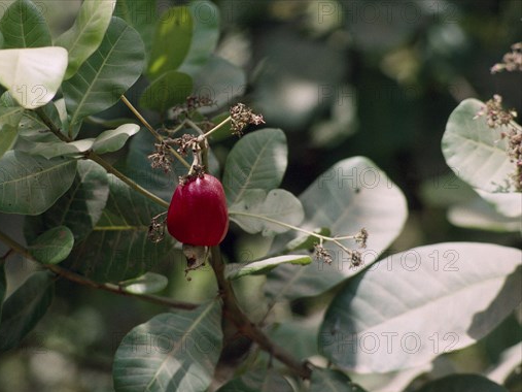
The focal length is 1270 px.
For this image, determine the depth of the green leaf seen at x=341, y=217. Answer: 1245 mm, roughly.
what depth is the red cashew apple at Answer: Around 993 mm.
Distance from camera to the dried flower bud seen at x=243, y=119: does it exceed 620 mm? (yes/no) Answer: yes
Camera-to-cluster of small buds seen at x=508, y=133 range? Answer: Depth: 1142 mm.
Give me the depth of pixel x=39, y=166. Answer: Looks like 1027 mm.
